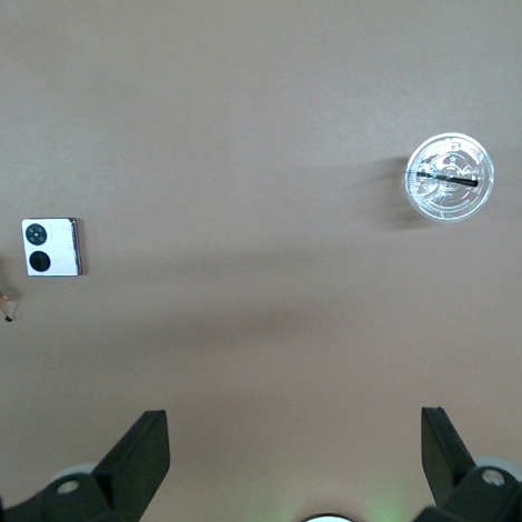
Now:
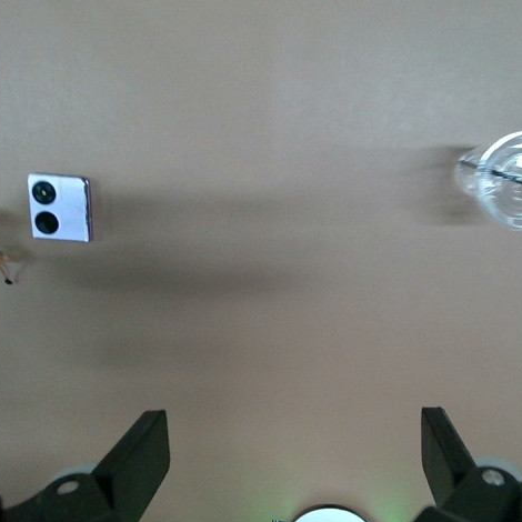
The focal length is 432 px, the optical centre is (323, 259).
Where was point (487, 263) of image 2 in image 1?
[443, 262]
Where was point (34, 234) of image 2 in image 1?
[30, 273]
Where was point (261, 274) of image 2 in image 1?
[237, 291]
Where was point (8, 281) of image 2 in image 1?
[8, 318]
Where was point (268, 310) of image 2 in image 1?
[246, 324]
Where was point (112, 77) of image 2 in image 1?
[91, 128]
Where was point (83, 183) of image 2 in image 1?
[71, 223]
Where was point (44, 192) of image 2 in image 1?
[37, 234]
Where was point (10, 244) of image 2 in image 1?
[8, 284]
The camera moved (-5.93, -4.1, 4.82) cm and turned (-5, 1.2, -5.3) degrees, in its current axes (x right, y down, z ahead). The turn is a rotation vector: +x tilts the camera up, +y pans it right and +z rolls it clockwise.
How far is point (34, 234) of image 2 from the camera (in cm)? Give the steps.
In image 1: (30, 273)
Lens distortion: small
With the camera's turn undone = (30, 273) rotated by (5, -1.2, 5.3) degrees = (17, 207)
Shift in y = 207 − 234 = -27 px
Pixels from centre = 207 − 259 = -52 px
Depth = (focal length × move down − pixels from centre × move ahead) ÷ shift = (432 × (-4.1) − (-52) × 4.82) ÷ (-27) = (-1771.2 − (-250.64)) ÷ (-27) = -1520.56 ÷ (-27) = 56.3 cm
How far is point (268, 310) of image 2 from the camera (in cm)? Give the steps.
In image 1: (246, 324)
Lens distortion: small
With the camera's turn undone = (246, 324) rotated by (5, -1.2, 5.3) degrees = (233, 278)
Shift in x = 233 − 268 = -35 px
Pixels from centre = 233 − 323 = -90 px
Depth = (focal length × move right − pixels from centre × move ahead) ÷ shift = (432 × (-5.93) − (-90) × 4.82) ÷ (-35) = (-2561.76 − (-433.8)) ÷ (-35) = -2127.96 ÷ (-35) = 60.8 cm
